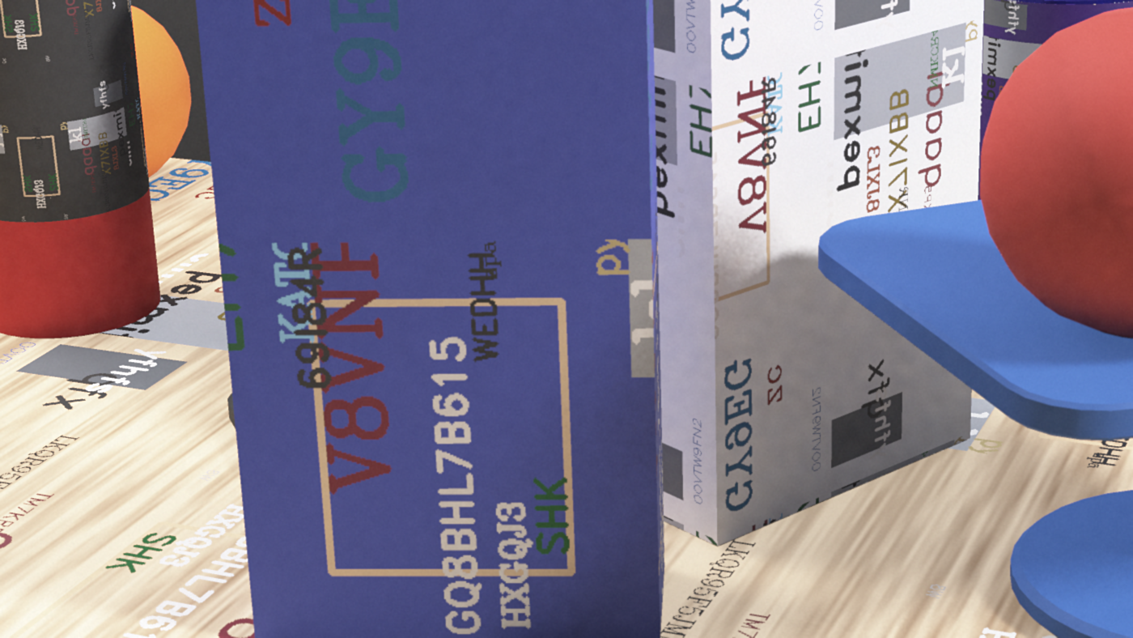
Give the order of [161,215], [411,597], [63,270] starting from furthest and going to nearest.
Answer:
[161,215], [63,270], [411,597]

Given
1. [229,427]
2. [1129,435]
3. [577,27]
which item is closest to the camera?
[1129,435]

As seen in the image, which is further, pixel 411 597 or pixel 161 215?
pixel 161 215

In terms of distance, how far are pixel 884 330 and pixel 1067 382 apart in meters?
0.148

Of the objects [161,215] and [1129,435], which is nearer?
[1129,435]

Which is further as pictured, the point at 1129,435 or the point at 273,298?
the point at 273,298

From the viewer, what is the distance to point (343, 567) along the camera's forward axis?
1.821 feet

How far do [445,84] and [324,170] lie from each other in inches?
1.35

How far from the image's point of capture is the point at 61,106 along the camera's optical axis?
2.407 feet

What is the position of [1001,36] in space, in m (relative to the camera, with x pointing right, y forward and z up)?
(0.123, 0.660, 0.080)

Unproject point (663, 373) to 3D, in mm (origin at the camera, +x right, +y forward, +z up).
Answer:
(25, 601, -14)

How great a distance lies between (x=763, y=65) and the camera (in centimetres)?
56.8

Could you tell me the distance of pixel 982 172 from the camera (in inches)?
19.47

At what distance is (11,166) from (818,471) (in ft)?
0.934

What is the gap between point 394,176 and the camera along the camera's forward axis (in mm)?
519

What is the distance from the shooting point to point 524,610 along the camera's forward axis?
55.6cm

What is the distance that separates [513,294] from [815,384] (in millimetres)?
116

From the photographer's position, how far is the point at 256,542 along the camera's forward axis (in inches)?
21.81

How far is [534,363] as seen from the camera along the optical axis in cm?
53.3

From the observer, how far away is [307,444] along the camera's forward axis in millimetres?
544

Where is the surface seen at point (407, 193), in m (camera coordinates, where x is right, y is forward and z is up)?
(-0.035, 0.520, 0.028)

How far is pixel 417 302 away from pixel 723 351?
0.092 m

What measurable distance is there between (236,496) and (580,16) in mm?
203
